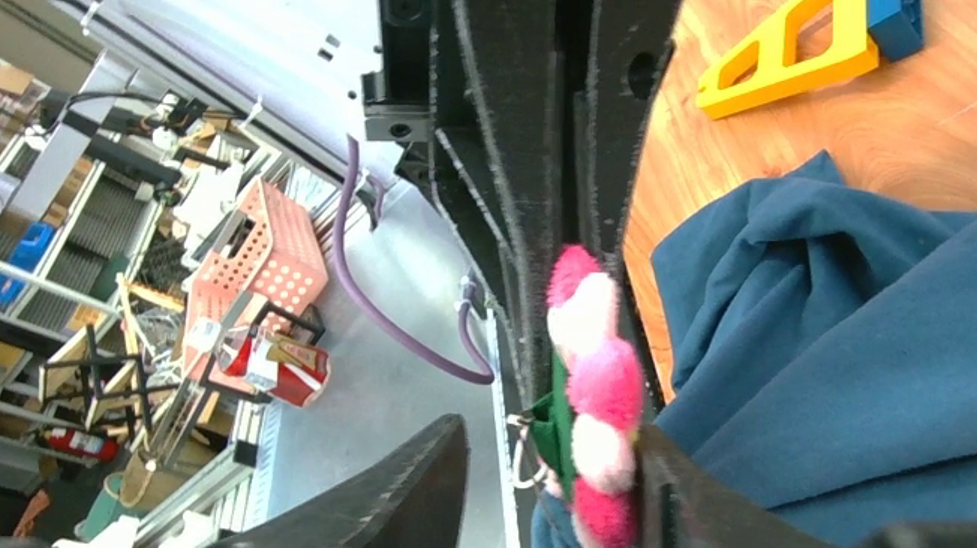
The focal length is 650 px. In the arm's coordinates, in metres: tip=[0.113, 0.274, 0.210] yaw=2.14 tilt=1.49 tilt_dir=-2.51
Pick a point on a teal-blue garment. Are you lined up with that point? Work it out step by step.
Teal-blue garment: at (916, 348)
Going straight down, the gripper lands at: (546, 430)
Offset right in the image ~ 0.072 m
Offset up in the image ~ 0.024 m
Image right, in the arm's axes = (cos(yaw), sin(yaw)) = (cos(2.14), sin(2.14)) = (-0.539, 0.842)
Image up, in the arm's axes = (-sin(yaw), cos(yaw)) = (-0.842, -0.539)
Move = offset right * image right + offset up * image up = 0.072 * (-0.539, 0.842) + 0.024 * (-0.842, -0.539) = (-0.059, 0.048) m
Target = tip + move = (0.113, 0.274) + (-0.059, 0.048) = (0.054, 0.322) m
Distance to move = sqrt((-0.059)**2 + 0.048**2) = 0.076 m
Lined up (within 0.02 m)? 0.076 >= 0.02, so no
